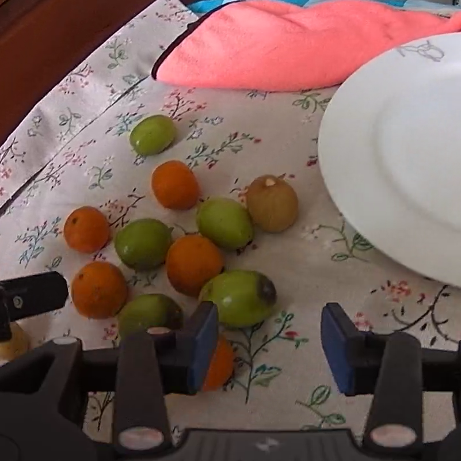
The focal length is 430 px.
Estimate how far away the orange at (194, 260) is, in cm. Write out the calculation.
Physical size ~ 3.1 cm
Opposite edges: (171, 284), (212, 242)
Size in the image = sqrt((212 - 171)**2 + (284 - 242)**2) = 59 px
Depth = focal length * physical size / size in the image = 430 * 3.1 / 59 = 22.6 cm
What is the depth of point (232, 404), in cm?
18.5
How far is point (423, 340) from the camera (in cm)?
17.4
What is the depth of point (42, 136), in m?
0.382
